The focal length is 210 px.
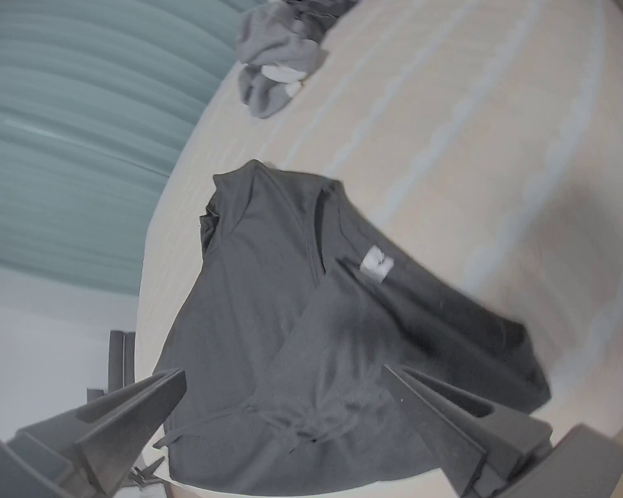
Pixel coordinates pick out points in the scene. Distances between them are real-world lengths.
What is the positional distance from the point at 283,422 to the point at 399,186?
21.7 centimetres

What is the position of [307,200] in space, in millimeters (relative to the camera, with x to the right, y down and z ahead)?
(-3, -45, 202)

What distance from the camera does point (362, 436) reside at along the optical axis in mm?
110

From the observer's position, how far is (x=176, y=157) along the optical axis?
1.338 meters

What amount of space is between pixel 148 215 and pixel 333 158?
1981 millimetres

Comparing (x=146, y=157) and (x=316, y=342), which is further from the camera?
(x=146, y=157)

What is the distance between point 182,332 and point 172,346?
0.070m

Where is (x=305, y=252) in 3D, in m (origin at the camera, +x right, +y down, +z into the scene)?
(-0.006, 0.003, 0.197)

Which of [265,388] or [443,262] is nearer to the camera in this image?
[443,262]

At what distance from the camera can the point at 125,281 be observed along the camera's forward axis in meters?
1.900

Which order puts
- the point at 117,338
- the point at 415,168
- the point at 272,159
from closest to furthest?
the point at 415,168, the point at 272,159, the point at 117,338

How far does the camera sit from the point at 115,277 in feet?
5.890

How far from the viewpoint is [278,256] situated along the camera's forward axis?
22.0cm

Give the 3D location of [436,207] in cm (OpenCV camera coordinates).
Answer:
(8.4, -2.8, 13.6)

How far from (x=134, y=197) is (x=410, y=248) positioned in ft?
6.605

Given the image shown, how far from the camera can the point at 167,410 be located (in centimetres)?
6.0

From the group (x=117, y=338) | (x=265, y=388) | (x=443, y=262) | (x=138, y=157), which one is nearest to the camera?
(x=443, y=262)

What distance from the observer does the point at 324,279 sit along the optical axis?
174 millimetres

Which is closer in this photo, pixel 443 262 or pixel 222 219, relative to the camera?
pixel 443 262

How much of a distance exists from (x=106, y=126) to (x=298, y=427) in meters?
1.900

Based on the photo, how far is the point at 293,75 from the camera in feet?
0.944

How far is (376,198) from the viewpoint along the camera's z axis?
168mm

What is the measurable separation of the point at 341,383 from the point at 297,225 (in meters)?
0.143
